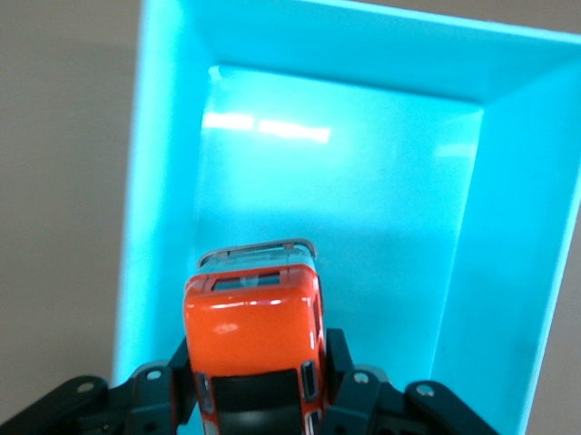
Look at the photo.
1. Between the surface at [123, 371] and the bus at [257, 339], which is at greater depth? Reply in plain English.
Of the surface at [123, 371] and the bus at [257, 339], the one farther from the camera is the surface at [123, 371].
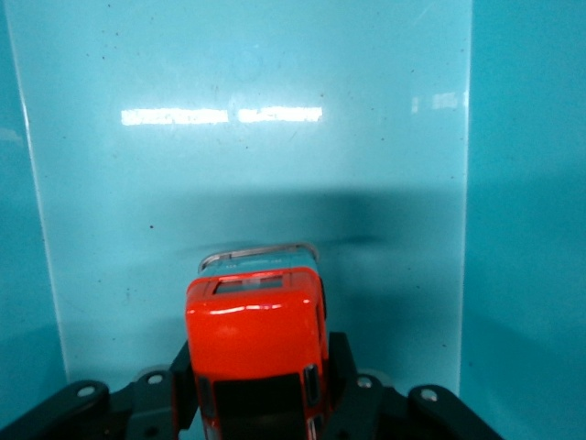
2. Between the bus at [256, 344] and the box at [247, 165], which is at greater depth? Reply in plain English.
Of the bus at [256, 344] and the box at [247, 165], the one farther from the camera is the box.
